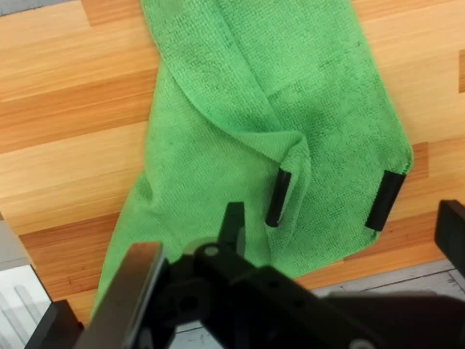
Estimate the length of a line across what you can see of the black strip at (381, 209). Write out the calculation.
Physical size: about 4.5 cm
Endpoints: (374, 230), (395, 173)
Apparent size = sqrt((395 - 374)^2 + (230 - 173)^2) = 61 px
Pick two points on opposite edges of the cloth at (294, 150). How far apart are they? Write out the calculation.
Physical size: about 17.9 cm
Endpoints: (145, 150), (411, 150)
Apparent size = 411 - 145 = 266 px
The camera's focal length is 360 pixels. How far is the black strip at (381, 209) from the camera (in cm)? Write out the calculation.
Distance from the camera = focal length * physical size / apparent size = 360 * 4.5 / 61 = 26.6 cm
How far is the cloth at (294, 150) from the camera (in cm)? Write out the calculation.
Distance from the camera = focal length * physical size / apparent size = 360 * 17.9 / 266 = 24.2 cm
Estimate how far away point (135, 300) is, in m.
0.090
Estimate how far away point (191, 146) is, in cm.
23.0
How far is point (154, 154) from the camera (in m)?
0.228
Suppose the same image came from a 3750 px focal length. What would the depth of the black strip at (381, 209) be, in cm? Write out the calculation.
Distance from the camera = focal length * physical size / apparent size = 3750 * 4.5 / 61 = 276.6 cm
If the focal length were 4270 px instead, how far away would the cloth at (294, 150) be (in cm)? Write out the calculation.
Distance from the camera = focal length * physical size / apparent size = 4270 * 17.9 / 266 = 287.3 cm
